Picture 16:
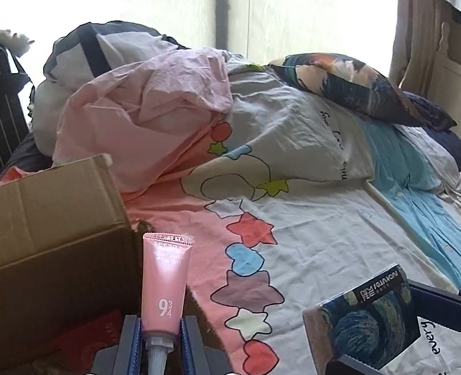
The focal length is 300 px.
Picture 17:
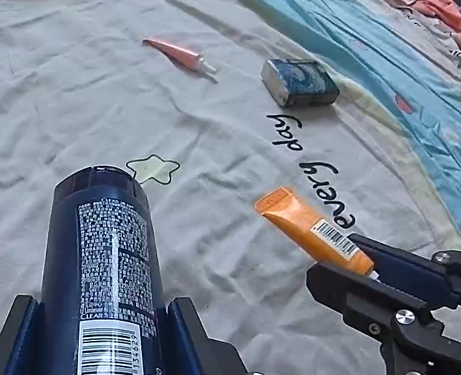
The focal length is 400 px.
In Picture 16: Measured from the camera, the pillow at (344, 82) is 687 mm away.
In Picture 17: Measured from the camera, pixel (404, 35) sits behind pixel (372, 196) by 277 mm.
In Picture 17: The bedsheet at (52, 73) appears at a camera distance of 290 mm.
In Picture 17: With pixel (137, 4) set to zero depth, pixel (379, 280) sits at -231 mm.
